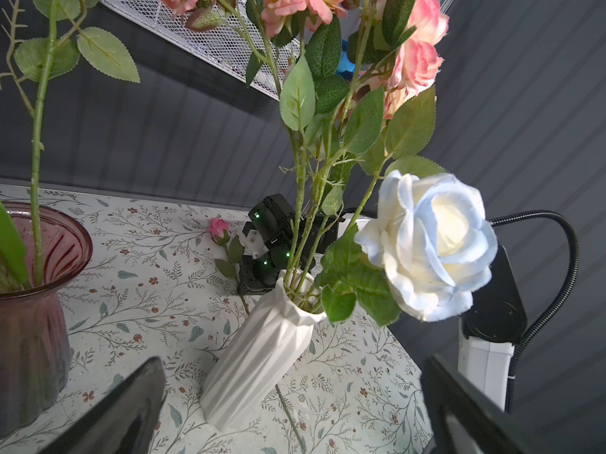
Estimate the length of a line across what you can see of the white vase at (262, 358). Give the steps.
Actual size ≈ 7.5 cm
Edge pixels: (233, 337), (283, 374)
Apparent size = √((283 − 233)² + (374 − 337)²) = 62 px
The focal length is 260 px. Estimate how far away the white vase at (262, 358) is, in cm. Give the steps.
Distance from the camera = focal length × actual size ÷ apparent size = 260 × 7.5 ÷ 62 = 31.5 cm
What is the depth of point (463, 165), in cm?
72.0
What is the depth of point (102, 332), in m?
0.386
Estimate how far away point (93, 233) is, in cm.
50.1
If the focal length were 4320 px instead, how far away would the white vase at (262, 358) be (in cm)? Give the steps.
Distance from the camera = focal length × actual size ÷ apparent size = 4320 × 7.5 ÷ 62 = 522.6 cm
